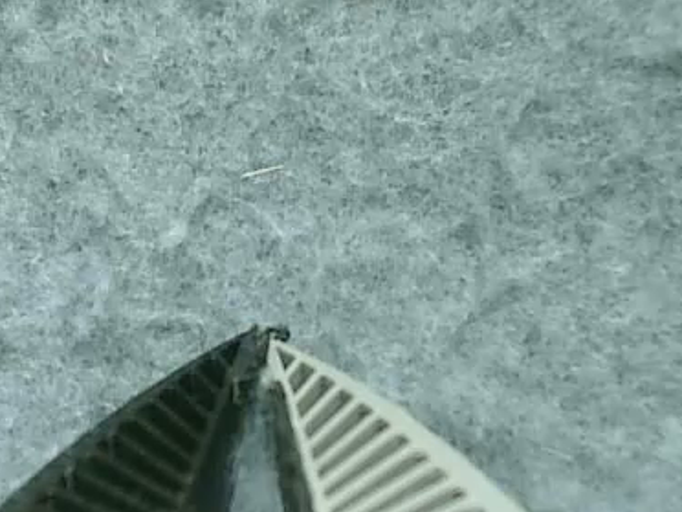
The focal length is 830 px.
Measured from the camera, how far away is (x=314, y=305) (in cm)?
13.8

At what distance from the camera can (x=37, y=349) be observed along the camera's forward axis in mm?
142

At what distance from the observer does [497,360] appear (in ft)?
0.442

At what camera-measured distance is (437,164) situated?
0.453ft

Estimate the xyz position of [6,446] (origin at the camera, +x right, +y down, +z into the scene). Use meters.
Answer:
(-0.058, 0.033, 0.142)

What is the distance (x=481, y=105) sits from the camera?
0.138 meters

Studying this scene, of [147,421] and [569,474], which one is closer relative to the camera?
[147,421]

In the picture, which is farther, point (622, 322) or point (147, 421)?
point (622, 322)

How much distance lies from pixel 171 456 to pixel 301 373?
2.6cm

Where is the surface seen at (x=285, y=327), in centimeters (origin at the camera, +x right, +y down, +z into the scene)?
(-0.9, 1.2, 13.8)

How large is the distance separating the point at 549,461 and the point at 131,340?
0.232 ft

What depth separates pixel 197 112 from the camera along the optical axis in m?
0.142

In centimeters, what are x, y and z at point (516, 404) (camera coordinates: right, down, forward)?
(2.7, 2.3, 13.4)

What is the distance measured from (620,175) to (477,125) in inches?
0.93

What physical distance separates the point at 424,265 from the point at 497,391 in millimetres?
23

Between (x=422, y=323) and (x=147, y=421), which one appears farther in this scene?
(x=422, y=323)

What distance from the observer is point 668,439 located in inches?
5.17

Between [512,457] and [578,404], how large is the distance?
0.013m

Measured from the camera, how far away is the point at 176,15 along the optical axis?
0.473 feet

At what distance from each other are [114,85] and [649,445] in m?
0.106

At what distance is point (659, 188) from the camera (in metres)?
0.134
